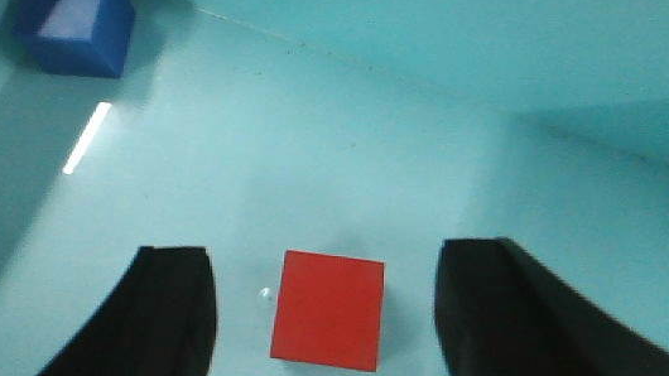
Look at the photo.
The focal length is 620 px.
How wide do my fingers need to spread to hold the red cube near (331, 295)?
Options: 1.1 cm | 3.5 cm | 2.0 cm
Answer: 3.5 cm
how far is the light-blue tub near (370, 75) from the blue cube near (76, 11) in real life
Options: 19.0 cm | 12.9 cm | 41.3 cm | 28.1 cm
Answer: 12.9 cm
From where this photo was taken, how far away is the light-blue tub?
Options: 13.0 cm | 28.5 cm
Answer: 28.5 cm
Tell me how far into the scene the blue cube near (76, 11) sits, measured from the camera.
Options: 59.2 cm | 17.2 cm | 26.0 cm | 39.2 cm
Answer: 26.0 cm
